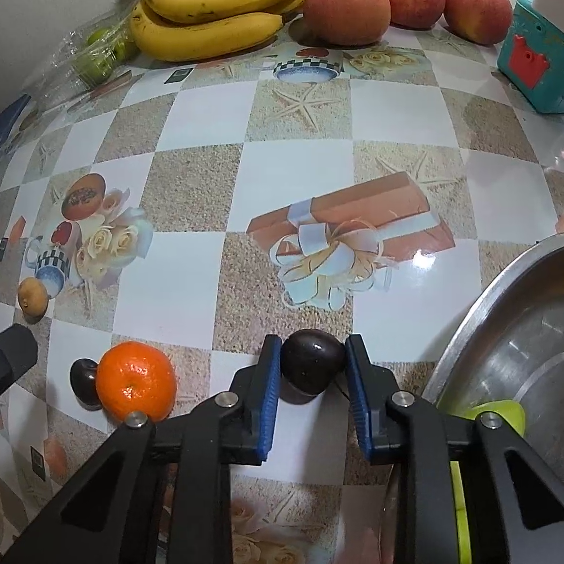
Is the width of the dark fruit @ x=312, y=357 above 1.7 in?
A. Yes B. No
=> B. No
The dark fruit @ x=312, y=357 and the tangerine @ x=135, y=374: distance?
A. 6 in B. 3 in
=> B. 3 in
